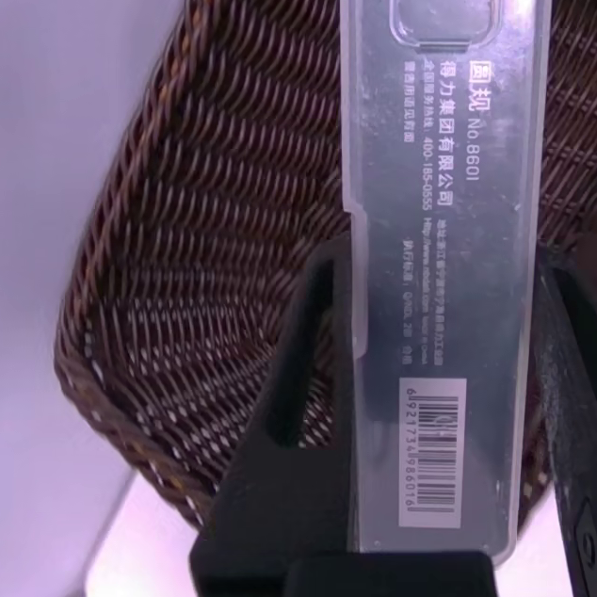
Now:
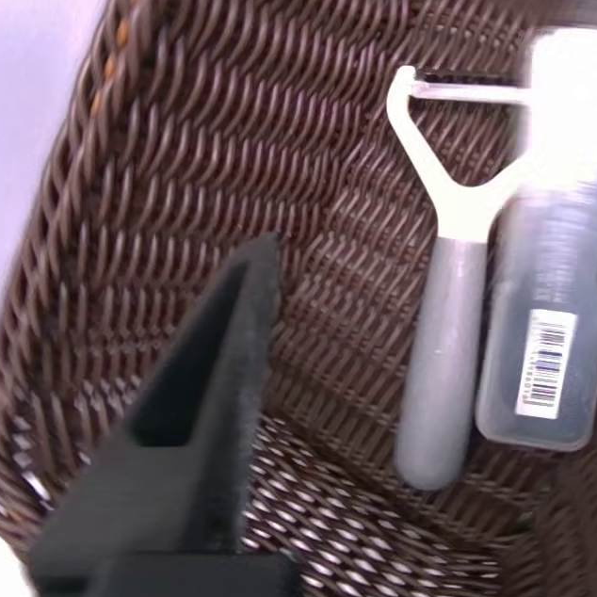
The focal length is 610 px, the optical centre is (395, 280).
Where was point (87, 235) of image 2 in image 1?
[148, 187]
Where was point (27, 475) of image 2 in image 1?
[92, 361]
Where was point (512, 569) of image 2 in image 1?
hidden
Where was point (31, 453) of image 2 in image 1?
[93, 347]
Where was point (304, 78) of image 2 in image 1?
[309, 82]
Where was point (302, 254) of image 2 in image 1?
[301, 217]
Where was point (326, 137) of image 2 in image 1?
[323, 127]
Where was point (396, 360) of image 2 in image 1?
hidden
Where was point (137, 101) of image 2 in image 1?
[191, 93]
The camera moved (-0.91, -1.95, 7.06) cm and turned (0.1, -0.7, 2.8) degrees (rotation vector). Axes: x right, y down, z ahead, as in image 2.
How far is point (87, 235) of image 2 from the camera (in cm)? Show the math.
Match in image 1: (148, 187)
Lens distortion: small
With the camera's turn undone = (148, 187) rotated by (-0.1, 0.7, -2.8) degrees = (152, 200)
Parallax in x = 152 - 87 = 65 px
Pixels from centre = 152 - 395 = -243 px
Depth = (focal length × move right - pixels from centre × move ahead) / parallax = (610 × (-0.91) - (-243) × 7.06) / 65 = (-555.1 - (-1715.58)) / 65 = 1160.48 / 65 = 17.9 cm
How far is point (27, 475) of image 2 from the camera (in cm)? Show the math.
Match in image 1: (92, 361)
Lens distortion: small
With the camera's turn undone = (92, 361) rotated by (-0.1, 0.7, -2.8) degrees = (105, 376)
Parallax in y = 376 - 475 = -99 px
Pixels from centre = 376 - 280 = 96 px
Depth = (focal length × move down - pixels from centre × move ahead) / parallax = (610 × (-1.95) - 96 × 7.06) / (-99) = (-1189.5 - 677.76) / (-99) = -1867.26 / (-99) = 18.9 cm
